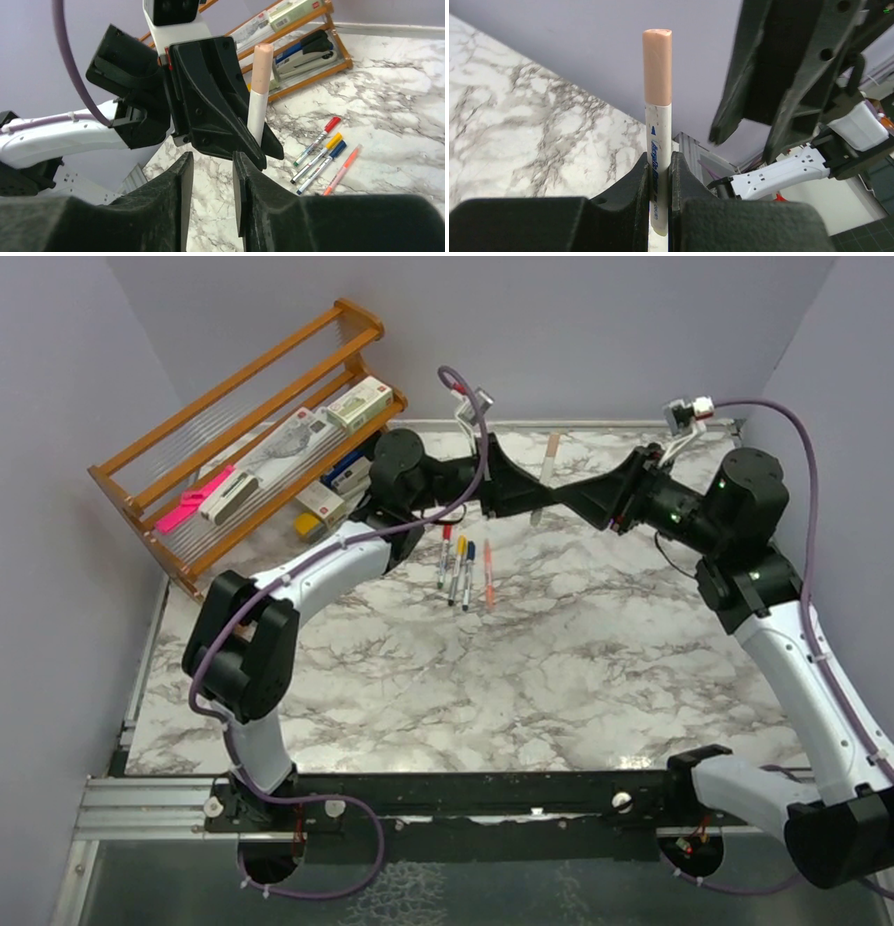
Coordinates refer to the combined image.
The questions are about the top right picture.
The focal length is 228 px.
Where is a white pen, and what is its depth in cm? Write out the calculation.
Position in the image: (660, 136)
Edges: (646, 132), (670, 132)
Apparent span = 670 − 646 = 24 px
Actual span ≈ 1.2 cm
Depth = focal length × actual span ÷ apparent span = 228 × 1.2 ÷ 24 = 11.4 cm
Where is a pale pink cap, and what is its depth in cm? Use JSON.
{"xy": [657, 66], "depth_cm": 9.4}
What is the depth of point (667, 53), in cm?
9.2
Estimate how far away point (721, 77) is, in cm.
67.0
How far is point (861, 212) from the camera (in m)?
1.855
